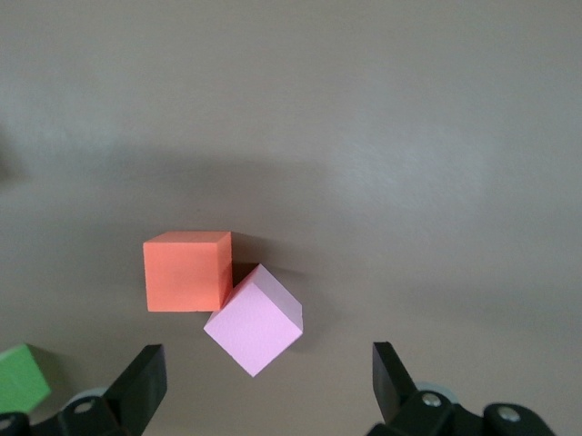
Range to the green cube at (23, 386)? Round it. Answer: 0.35 m from the camera.
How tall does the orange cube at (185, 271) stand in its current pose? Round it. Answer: It's 0.06 m tall.
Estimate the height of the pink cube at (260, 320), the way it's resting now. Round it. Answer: It's 0.06 m tall.
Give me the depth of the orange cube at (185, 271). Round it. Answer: Its depth is about 0.29 m.
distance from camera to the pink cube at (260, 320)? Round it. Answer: It's roughly 0.29 m from the lens.
